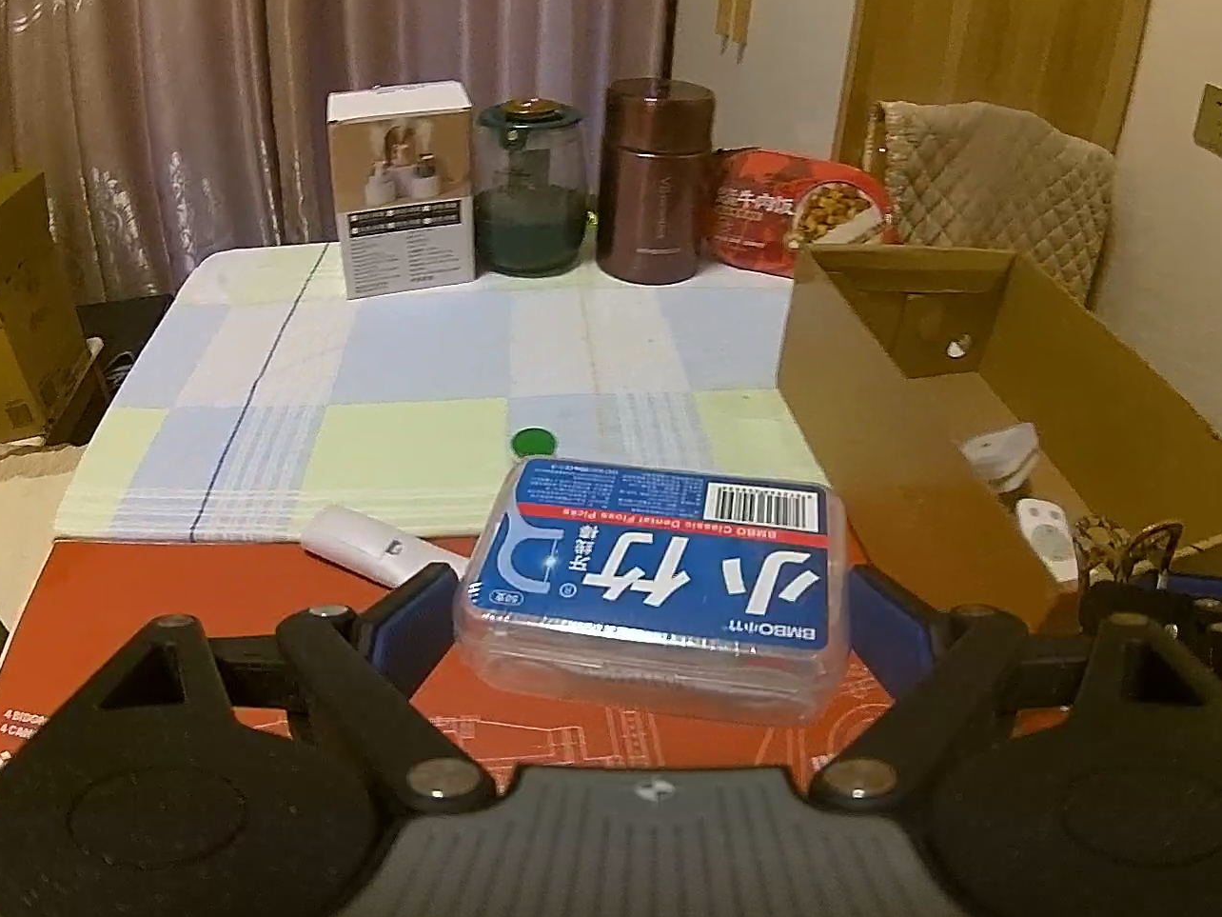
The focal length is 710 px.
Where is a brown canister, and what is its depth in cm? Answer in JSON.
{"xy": [659, 122], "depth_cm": 62.9}
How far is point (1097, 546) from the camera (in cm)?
19.3
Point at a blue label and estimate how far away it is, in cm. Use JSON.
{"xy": [595, 548], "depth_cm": 14.8}
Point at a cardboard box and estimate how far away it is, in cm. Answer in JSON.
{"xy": [399, 144], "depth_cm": 58.1}
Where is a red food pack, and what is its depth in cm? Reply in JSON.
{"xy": [779, 204], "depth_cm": 72.3}
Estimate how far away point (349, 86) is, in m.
1.309
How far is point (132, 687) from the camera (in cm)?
6.8
